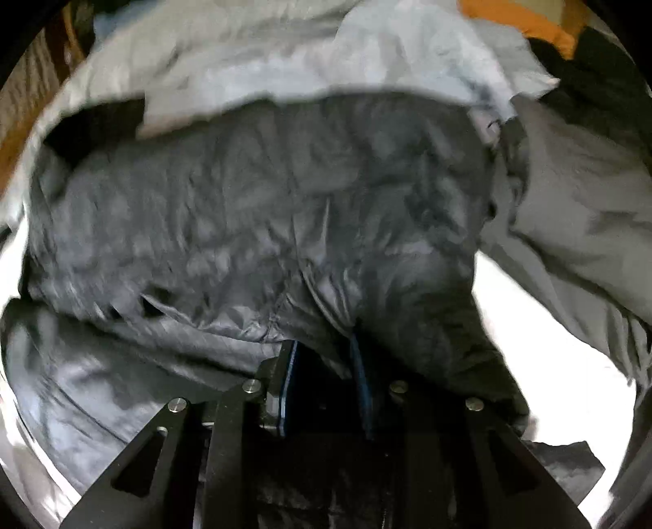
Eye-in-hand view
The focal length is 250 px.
quick check: the point at (227, 226) or the point at (430, 405) closer to cam?
Answer: The point at (430, 405)
Depth check: is the point at (310, 87) in front of the point at (512, 304) from the camera's point of view? True or false?
Answer: False
How far does the point at (293, 319) sit from the point at (227, 226), in cm? A rough figure will do.
Answer: 8 centimetres
From this vantage point, how far off is the point at (241, 312), in cm? A rough figure will do.
Answer: 15 centimetres
